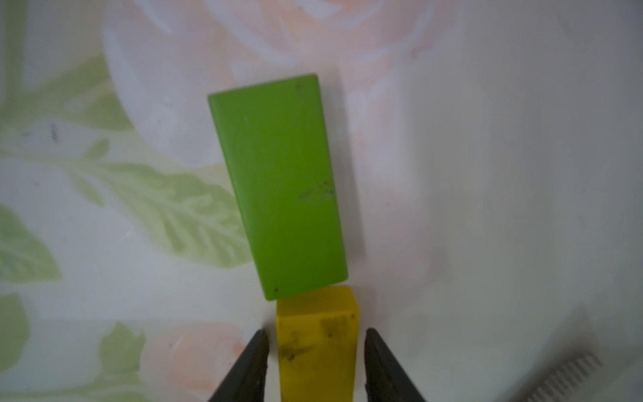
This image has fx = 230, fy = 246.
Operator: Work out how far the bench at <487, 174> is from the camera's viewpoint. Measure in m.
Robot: 0.092
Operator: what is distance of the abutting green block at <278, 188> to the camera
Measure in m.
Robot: 0.071
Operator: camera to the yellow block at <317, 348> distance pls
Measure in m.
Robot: 0.085
